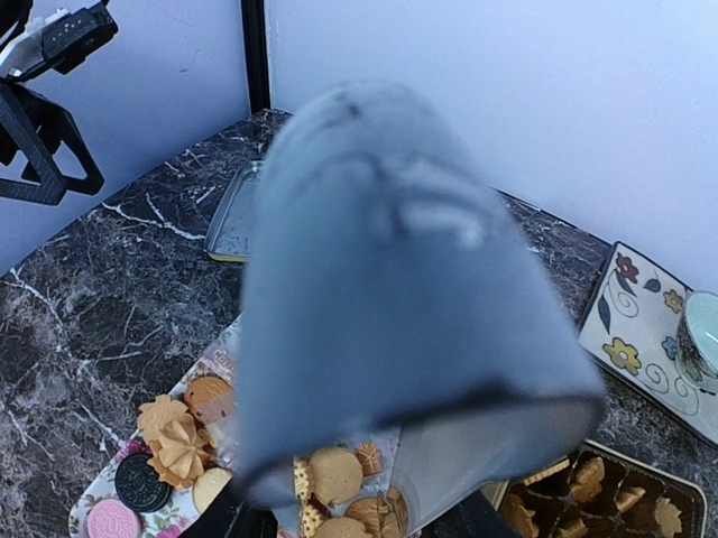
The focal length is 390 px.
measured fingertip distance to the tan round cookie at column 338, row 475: 0.163 meters
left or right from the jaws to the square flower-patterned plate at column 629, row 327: right
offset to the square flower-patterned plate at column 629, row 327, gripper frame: right: 0.302 meters, down: 0.114 meters and forward: 0.215 meters
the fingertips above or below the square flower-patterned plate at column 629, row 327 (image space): below
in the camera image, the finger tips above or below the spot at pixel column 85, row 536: above
